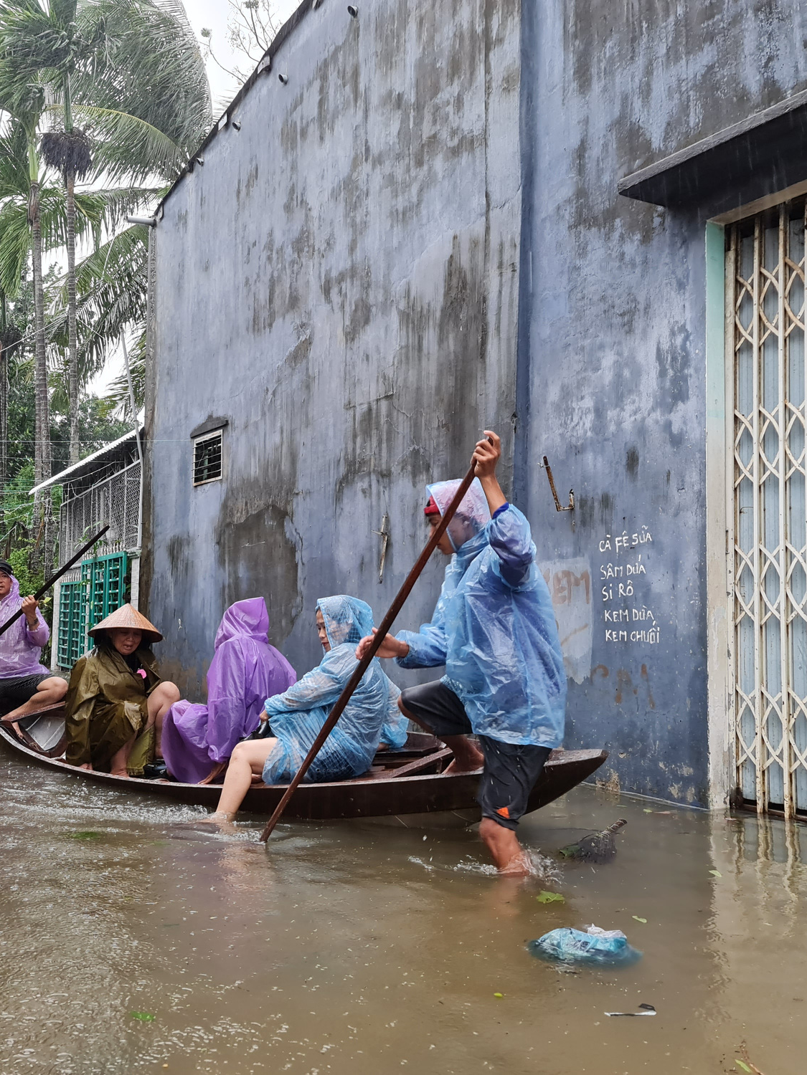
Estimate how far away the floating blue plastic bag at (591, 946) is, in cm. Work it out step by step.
Edges: (528, 945), (640, 952)
True size ≈ 34.9 cm
Size in the image = sqrt((640 - 528)^2 + (952 - 945)^2) = 112 px
Focal length ≈ 1000 px
Depth = focal length * true size / size in the image = 1000 * 34.9 / 112 = 311.6 cm
